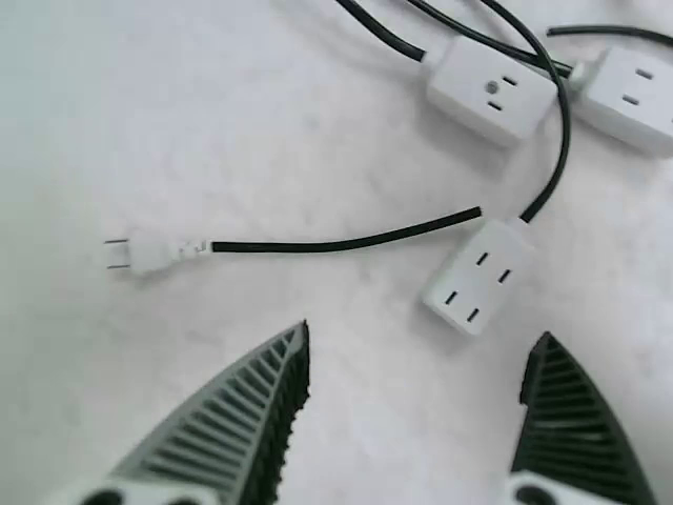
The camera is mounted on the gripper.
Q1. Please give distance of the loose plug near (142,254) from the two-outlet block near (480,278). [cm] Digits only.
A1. 14.9

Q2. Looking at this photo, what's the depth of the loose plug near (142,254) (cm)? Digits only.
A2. 21.6

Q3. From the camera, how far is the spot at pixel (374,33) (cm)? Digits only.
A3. 20.3

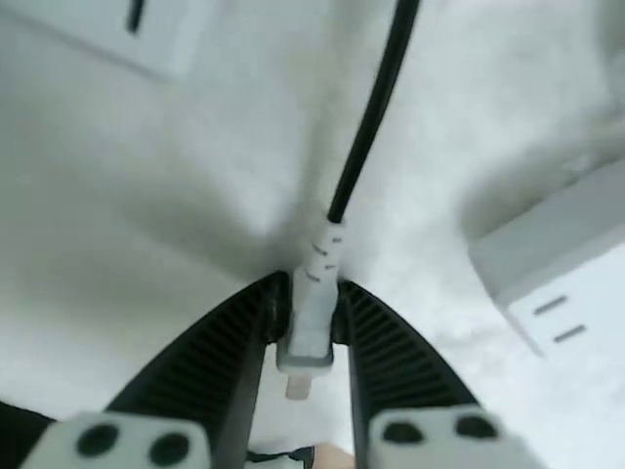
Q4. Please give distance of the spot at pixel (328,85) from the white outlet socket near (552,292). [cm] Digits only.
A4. 6.3

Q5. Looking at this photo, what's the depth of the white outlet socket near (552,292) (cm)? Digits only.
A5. 9.3

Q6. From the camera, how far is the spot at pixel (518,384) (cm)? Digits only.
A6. 14.5

